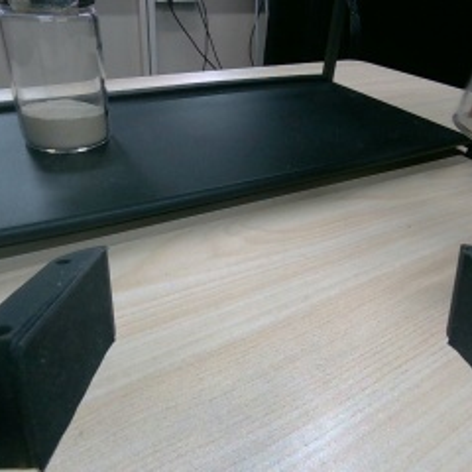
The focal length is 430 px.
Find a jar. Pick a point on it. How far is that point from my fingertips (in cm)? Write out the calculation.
Where the fingertips would meet: at (281, 264), depth ≈ 11.4 cm
Jar: at (50, 32), depth ≈ 23.9 cm
Ahead = object depth − fingertip depth = 23.9 − 11.4 = 12.5 cm
Right of the fingertips ≈ -12.0 cm
Down from the fingertips ≈ -12.3 cm
Total distance = √(ahead² + right² + down²) = √(12.5² + (-12.0)² + (-12.3)²) = 21.2 cm
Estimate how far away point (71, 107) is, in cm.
26.6
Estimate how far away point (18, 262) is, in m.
0.202
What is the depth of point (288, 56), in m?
1.482
